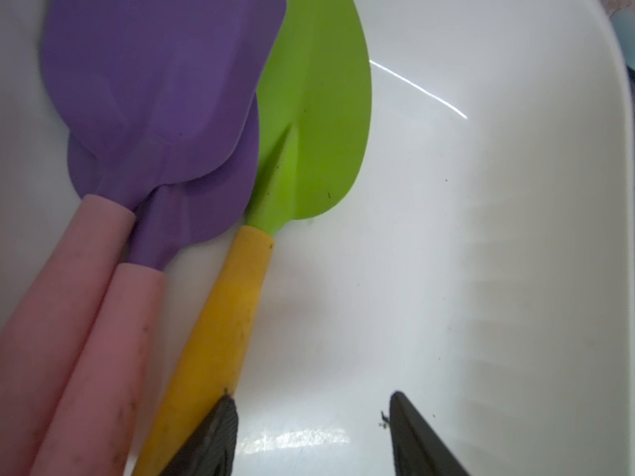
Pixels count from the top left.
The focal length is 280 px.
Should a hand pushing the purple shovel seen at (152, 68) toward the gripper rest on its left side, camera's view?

Yes

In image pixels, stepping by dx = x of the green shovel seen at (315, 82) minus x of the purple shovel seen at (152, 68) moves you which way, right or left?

Right

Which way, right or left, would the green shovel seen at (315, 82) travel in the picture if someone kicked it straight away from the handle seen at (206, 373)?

Right

